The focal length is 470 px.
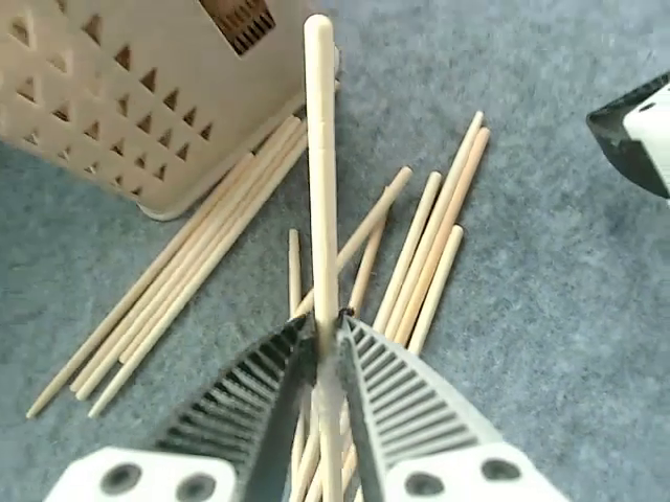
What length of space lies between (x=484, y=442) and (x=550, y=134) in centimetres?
19.0

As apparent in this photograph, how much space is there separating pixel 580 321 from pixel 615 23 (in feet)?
0.484

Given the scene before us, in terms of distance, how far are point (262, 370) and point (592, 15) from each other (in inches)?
9.49

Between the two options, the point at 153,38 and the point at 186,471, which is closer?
the point at 186,471

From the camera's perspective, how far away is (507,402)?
0.210 metres

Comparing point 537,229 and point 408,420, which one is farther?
point 537,229

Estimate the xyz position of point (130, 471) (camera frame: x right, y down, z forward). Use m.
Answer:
(-0.033, 0.035, 0.076)

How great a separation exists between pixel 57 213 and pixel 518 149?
0.885ft

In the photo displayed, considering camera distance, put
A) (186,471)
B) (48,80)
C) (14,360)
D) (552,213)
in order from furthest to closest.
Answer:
(14,360), (552,213), (48,80), (186,471)

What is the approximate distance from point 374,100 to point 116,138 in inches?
5.13

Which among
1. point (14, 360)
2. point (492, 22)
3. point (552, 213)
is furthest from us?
point (14, 360)

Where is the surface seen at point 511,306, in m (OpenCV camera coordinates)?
(0.081, 0.026, 0.218)

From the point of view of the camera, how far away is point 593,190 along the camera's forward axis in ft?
0.719

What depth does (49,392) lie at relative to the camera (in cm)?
26.4

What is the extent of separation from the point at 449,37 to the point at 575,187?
0.103m

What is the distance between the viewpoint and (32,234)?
29.4cm

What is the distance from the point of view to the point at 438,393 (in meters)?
0.095

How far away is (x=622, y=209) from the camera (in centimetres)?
21.4

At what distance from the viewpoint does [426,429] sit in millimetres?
87

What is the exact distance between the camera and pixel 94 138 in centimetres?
19.6

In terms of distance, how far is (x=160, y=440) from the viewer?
8.4 centimetres

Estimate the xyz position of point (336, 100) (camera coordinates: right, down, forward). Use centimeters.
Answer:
(0.1, -8.2, 26.1)

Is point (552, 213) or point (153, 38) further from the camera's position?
point (552, 213)
